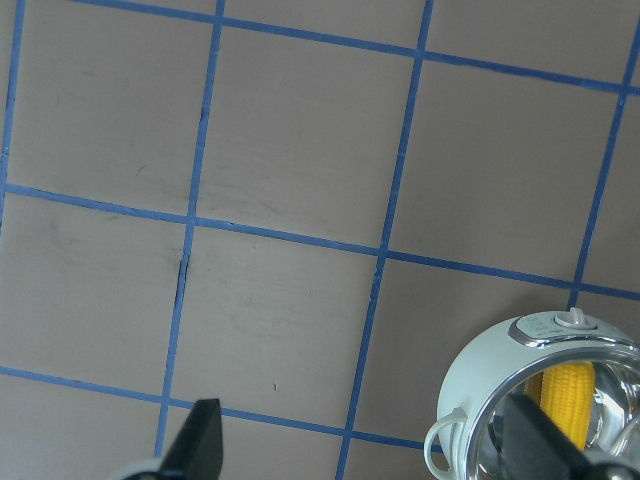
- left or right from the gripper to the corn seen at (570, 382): Right.
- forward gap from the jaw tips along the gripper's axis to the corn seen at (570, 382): 12.3 in.
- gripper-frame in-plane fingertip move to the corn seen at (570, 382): Right by 9.8 in and down by 4.9 in.
